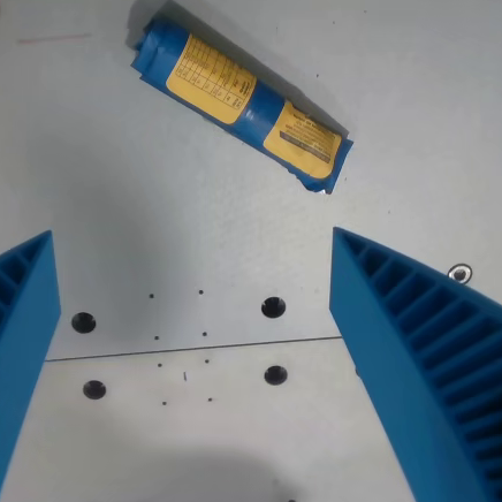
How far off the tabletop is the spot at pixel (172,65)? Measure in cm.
2.8 cm
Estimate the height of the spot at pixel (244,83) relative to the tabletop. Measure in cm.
2.5 cm
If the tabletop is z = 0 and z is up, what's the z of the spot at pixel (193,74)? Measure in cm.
2.8 cm
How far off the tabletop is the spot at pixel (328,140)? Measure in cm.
2.2 cm
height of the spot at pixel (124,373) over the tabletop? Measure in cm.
0.0 cm
